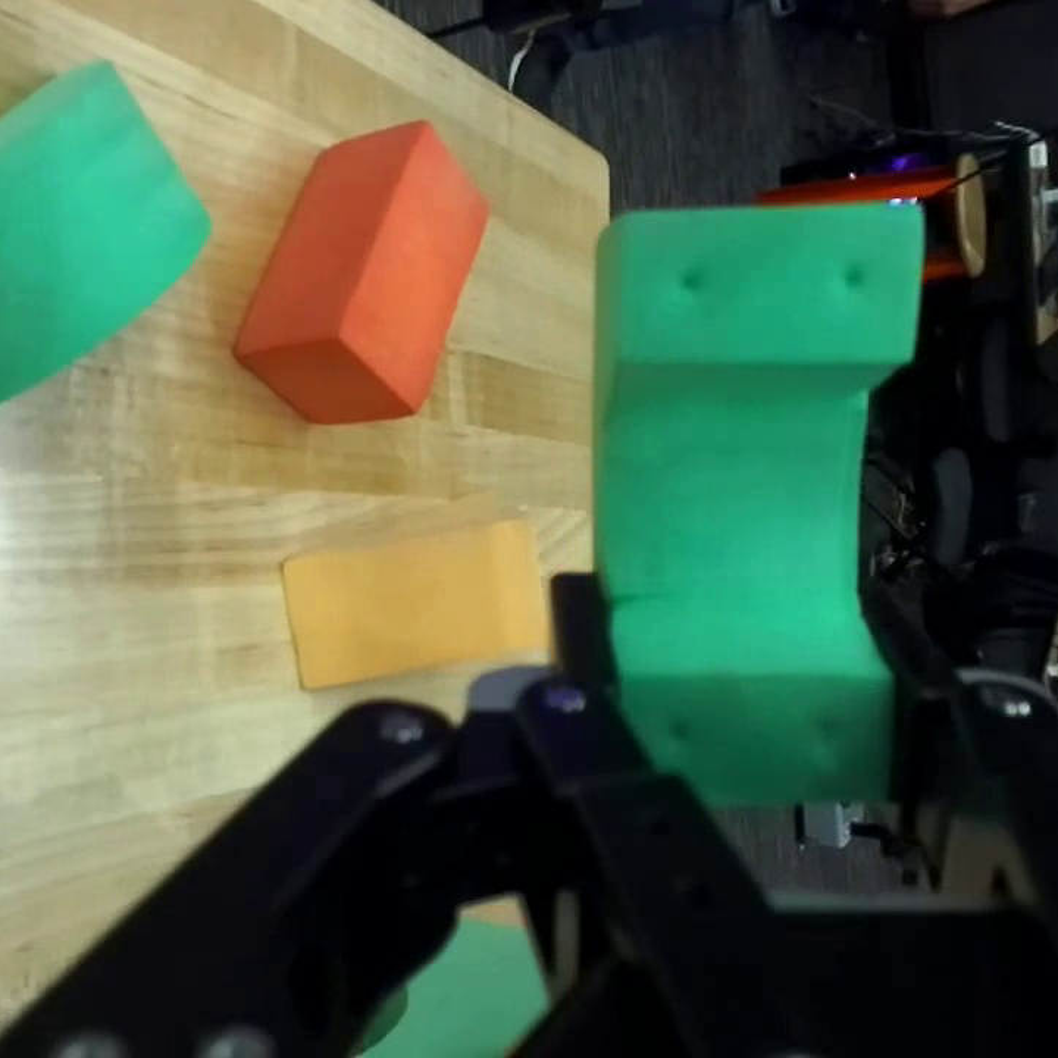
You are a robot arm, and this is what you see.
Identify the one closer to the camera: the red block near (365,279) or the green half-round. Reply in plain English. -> Of the green half-round and the red block near (365,279), the one nearer the lens is the green half-round.
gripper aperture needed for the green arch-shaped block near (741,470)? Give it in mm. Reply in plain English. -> The span of the green arch-shaped block near (741,470) from edge to edge is 38 millimeters.
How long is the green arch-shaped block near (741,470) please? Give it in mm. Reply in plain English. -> The physical length of the green arch-shaped block near (741,470) comes to roughly 79 millimeters.
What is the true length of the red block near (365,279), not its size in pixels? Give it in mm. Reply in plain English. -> From one end to the other, the red block near (365,279) is roughly 84 millimeters.
